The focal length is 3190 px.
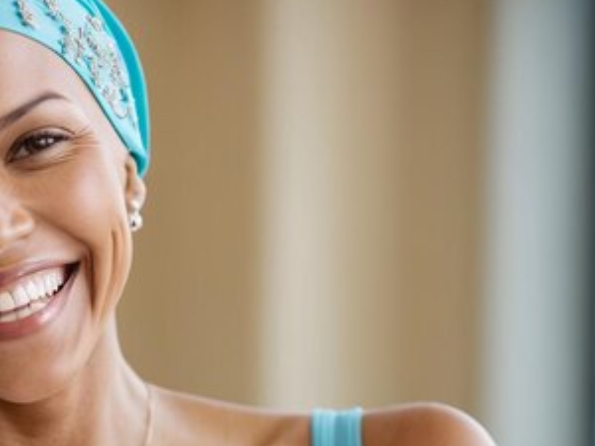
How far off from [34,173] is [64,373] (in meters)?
0.15

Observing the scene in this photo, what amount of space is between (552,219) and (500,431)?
684 mm

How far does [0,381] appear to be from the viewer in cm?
212

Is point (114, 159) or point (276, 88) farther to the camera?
point (276, 88)

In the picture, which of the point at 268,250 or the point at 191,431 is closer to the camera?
the point at 191,431

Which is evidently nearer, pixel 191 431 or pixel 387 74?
pixel 191 431

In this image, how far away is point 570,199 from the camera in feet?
32.9

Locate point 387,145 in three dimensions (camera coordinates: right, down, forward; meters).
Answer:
(0.29, -0.25, 10.14)

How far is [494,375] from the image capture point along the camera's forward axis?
9.84 meters

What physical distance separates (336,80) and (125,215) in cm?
795

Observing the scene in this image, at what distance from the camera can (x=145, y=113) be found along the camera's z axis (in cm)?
240

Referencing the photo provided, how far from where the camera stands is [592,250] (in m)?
10.1

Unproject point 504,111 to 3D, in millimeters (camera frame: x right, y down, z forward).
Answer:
(634, -340, 9761)

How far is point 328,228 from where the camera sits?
1016cm

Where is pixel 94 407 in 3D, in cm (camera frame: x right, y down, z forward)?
(-15, 13, 230)

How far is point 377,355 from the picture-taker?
33.6ft

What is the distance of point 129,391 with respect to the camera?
2.39 metres

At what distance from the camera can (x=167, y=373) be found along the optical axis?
35.5 feet

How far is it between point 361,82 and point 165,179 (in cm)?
85

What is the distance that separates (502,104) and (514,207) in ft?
1.08

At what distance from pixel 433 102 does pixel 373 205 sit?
42 cm
